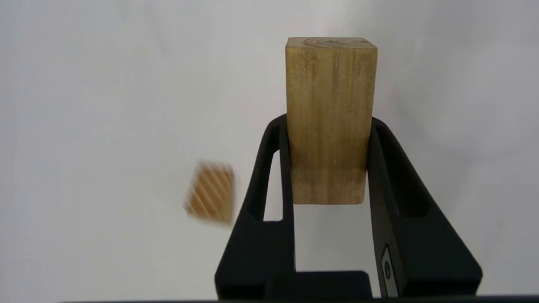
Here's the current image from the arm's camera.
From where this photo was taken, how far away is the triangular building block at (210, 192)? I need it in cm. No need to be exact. 22 cm
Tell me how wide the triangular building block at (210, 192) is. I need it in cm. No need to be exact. 4 cm
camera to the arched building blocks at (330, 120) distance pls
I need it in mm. 106 mm
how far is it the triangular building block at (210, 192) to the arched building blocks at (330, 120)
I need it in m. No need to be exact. 0.15 m
